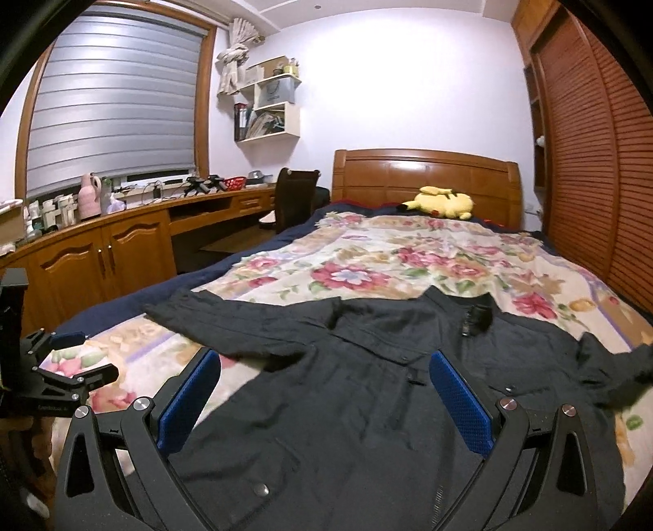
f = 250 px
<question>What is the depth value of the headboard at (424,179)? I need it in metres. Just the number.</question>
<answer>1.5</answer>
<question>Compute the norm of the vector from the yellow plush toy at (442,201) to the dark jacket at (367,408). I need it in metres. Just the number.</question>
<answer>1.4</answer>
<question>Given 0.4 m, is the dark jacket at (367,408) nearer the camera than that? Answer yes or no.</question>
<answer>Yes</answer>
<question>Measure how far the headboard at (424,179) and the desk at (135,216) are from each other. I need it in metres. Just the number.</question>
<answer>1.7</answer>
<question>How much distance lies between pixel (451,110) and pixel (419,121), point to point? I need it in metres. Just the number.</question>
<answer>0.3</answer>
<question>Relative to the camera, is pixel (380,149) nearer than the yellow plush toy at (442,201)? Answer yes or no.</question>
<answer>No</answer>
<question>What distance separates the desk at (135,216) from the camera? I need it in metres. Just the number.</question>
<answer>0.9</answer>
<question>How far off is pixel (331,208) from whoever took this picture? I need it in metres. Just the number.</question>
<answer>1.6</answer>
